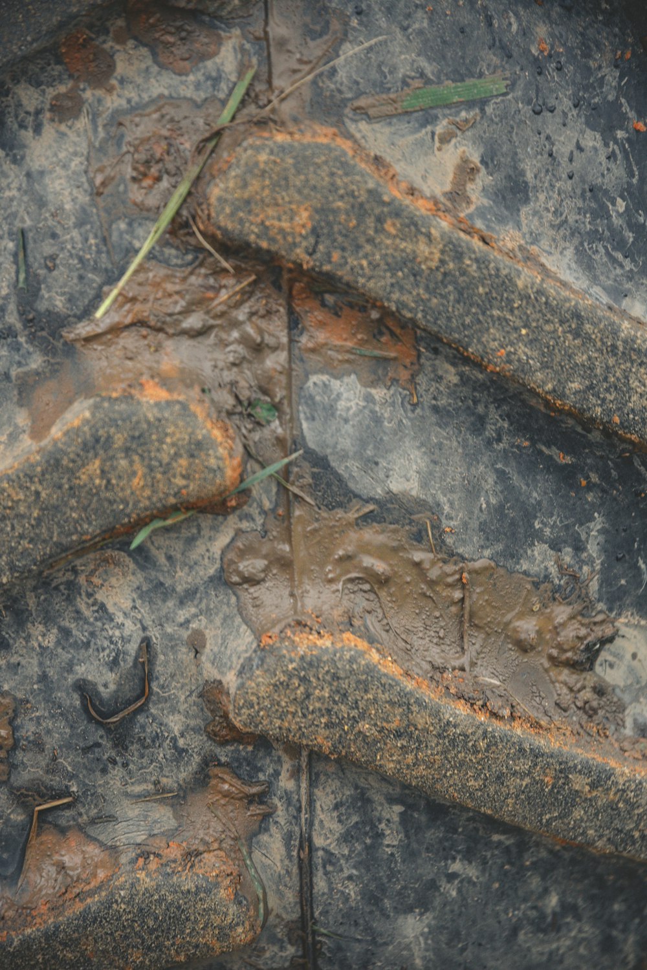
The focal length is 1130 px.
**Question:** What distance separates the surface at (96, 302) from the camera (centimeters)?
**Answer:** Approx. 47 centimeters

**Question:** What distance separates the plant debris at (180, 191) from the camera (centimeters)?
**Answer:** Approx. 46 centimeters

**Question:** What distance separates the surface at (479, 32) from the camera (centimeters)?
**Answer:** Approx. 49 centimeters

